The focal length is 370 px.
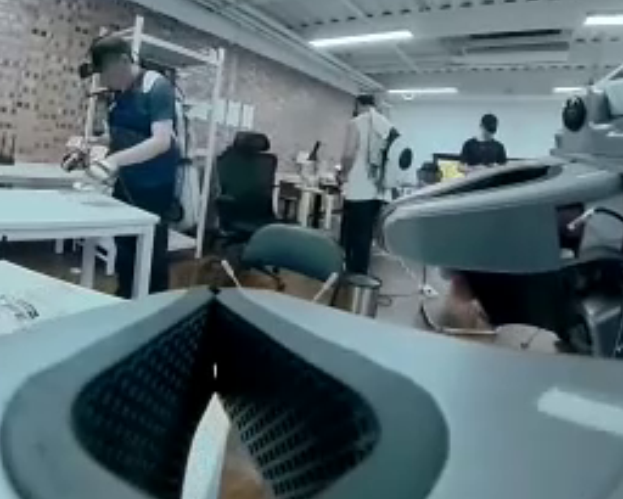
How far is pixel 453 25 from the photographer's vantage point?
12.608 feet

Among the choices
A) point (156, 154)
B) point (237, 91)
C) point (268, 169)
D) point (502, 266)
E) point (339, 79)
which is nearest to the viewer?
point (502, 266)

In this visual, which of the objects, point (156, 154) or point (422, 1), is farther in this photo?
point (422, 1)

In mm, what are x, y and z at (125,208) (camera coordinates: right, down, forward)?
(-826, -149, 1531)

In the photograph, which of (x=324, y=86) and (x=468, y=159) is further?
(x=324, y=86)

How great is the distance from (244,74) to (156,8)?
5.026ft

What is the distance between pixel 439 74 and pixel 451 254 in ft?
19.003

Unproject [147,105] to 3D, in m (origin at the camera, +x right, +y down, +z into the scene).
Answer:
(-0.724, -0.612, 1.436)

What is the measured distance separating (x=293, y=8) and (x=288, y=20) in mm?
425

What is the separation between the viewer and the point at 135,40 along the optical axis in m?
2.190

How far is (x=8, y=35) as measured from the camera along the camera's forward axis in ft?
5.895

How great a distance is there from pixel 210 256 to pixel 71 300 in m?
2.923

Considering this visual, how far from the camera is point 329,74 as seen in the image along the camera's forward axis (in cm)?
537.2

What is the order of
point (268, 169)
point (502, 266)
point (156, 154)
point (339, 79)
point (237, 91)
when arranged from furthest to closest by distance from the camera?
point (339, 79), point (237, 91), point (268, 169), point (156, 154), point (502, 266)

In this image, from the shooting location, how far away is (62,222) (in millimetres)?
1140

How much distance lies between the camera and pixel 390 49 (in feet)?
15.201

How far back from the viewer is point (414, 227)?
16.3 cm

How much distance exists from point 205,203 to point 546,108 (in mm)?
4789

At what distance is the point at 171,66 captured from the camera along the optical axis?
116.44 inches

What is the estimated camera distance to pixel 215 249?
12.234 feet

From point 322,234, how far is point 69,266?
212.6cm

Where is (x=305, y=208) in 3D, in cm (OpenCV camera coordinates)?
(-6.3, -46.6, 432.8)

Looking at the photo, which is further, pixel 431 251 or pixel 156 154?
pixel 156 154
